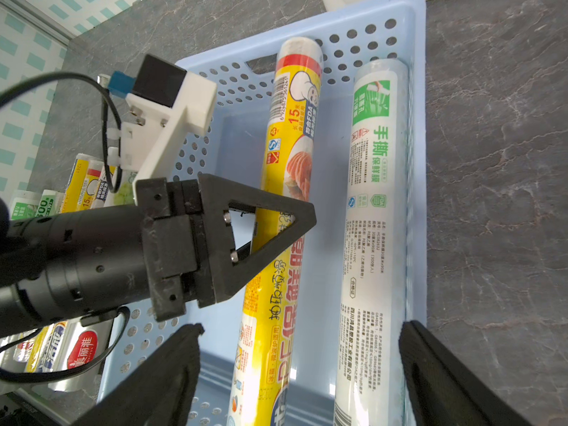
Along the viewing direction, how far away is point (311, 145)? (in metres)
=> 0.184 m
What is the Euclidean distance between point (39, 22) and point (428, 231)? (in metres)
=> 0.973 m
Which is nearer to us in this shot, point (58, 298) or point (438, 62)?
=> point (58, 298)
